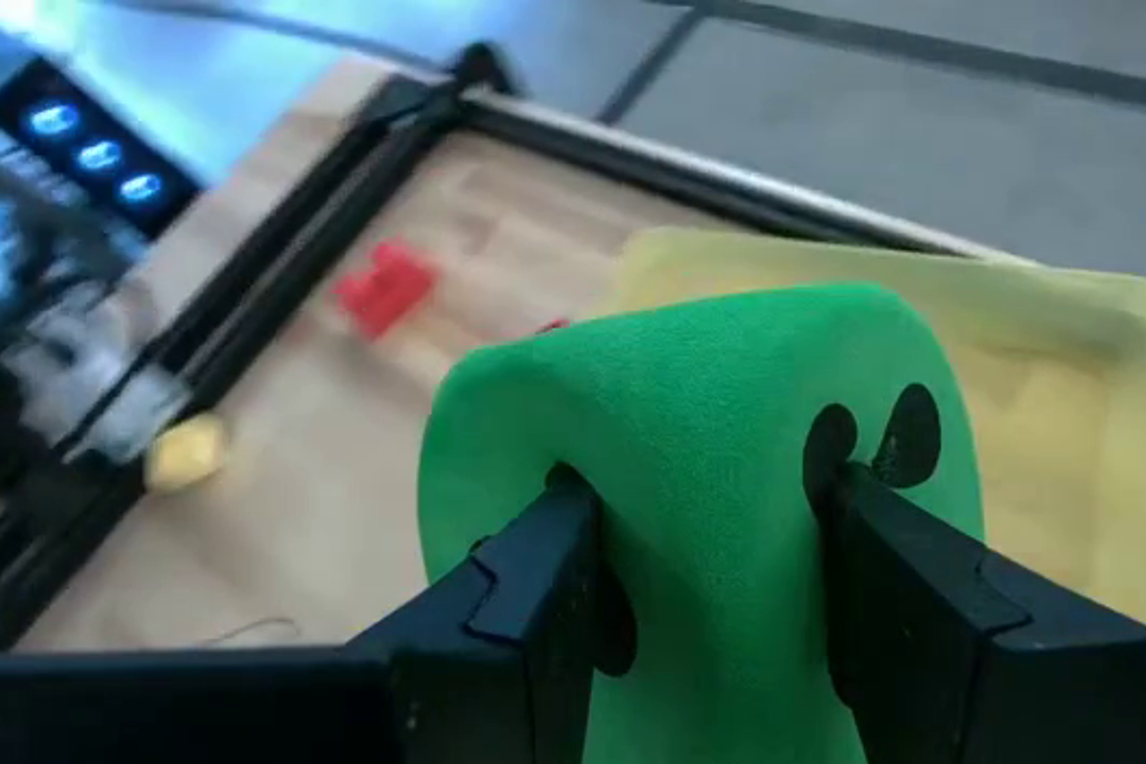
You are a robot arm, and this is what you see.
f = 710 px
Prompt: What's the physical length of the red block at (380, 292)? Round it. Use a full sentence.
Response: Physically, the red block at (380, 292) is about 6 cm in length.

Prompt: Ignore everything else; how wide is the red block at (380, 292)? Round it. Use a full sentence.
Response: The real-world width of the red block at (380, 292) is close to 4 cm.

